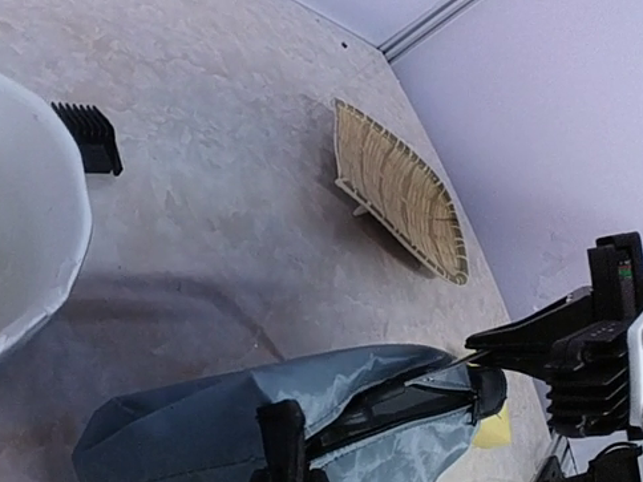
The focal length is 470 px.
### Compared with the spot at pixel (417,274), is the spot at pixel (445,441) farther from the camera? Return a boolean.
False

### Compared with the spot at pixel (180,93), is the spot at pixel (255,110) farther from the camera? Return a boolean.
True

### Compared with the spot at pixel (76,345), is the spot at pixel (404,49) farther from the camera? Return a boolean.
True

### What's the depth to the spot at pixel (342,272)?
It's roughly 38 centimeters from the lens.

### What is the Euclidean distance between the spot at pixel (404,49) and the spot at pixel (180,93)?
It comes to 63 centimeters.

